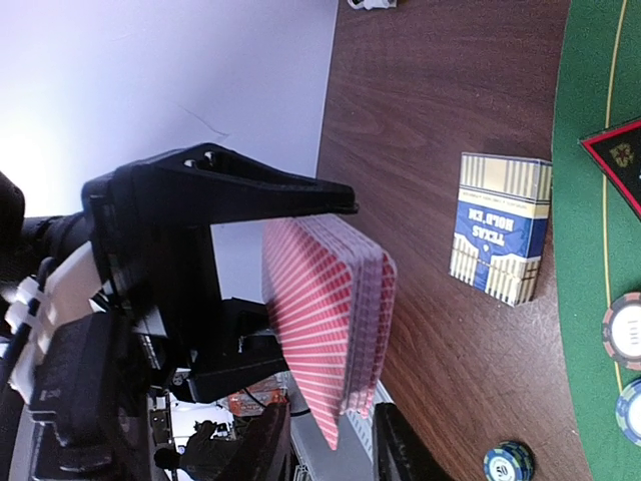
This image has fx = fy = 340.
[request] Distance from camera: which is greater, the spot at pixel (161,174) or the spot at pixel (519,135)?
[reply] the spot at pixel (519,135)
[request] Find the depth of the spot at pixel (114,183).
[reply] around 10.1 cm
[request] the camera and the spot at pixel (275,186) more than 24 cm apart?
[reply] nope
[request] The spot at pixel (416,444) is how far from the camera?
[reply] around 6.8 cm
[request] Ranking the spot at pixel (275,440) and the spot at pixel (221,337) by distance from the camera, which comes out farther?
[reply] the spot at pixel (221,337)
[request] Straight-line distance, the spot at pixel (519,135) to the spot at pixel (416,444)?
[reply] around 20.1 cm
